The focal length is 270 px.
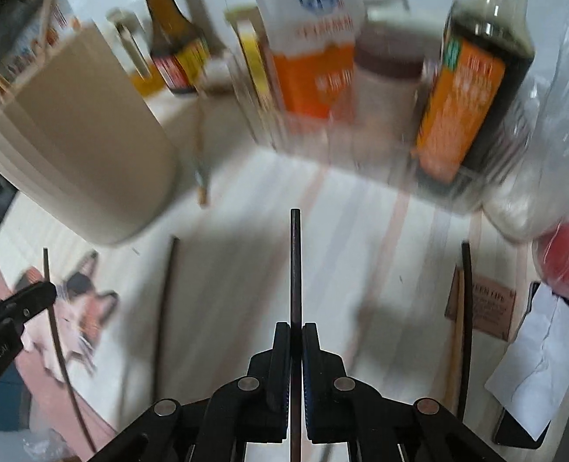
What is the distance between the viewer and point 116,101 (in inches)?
6.36

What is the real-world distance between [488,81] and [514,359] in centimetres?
21.6

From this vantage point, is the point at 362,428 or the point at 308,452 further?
the point at 308,452

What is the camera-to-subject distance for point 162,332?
7.85 inches

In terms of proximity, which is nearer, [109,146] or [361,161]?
[109,146]

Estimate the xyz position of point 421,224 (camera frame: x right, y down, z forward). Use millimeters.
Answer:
(115, -8, 209)

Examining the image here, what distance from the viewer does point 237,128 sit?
11.38 inches

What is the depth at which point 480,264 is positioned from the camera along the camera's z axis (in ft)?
0.61

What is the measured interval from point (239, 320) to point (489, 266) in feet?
0.70

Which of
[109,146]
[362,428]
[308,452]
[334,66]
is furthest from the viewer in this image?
[334,66]

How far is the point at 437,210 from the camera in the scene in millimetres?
212

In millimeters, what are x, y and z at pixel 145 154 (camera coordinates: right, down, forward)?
(-122, -70, 210)

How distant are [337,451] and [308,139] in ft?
0.89

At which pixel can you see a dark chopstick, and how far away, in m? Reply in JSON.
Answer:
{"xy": [295, 266], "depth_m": 0.136}

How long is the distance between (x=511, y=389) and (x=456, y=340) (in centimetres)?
7.7

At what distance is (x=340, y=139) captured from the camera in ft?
0.79

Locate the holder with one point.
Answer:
(74,153)

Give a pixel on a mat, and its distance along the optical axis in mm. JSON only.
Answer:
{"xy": [220, 300], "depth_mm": 205}

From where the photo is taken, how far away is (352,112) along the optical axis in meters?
0.23

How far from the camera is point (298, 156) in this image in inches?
10.12
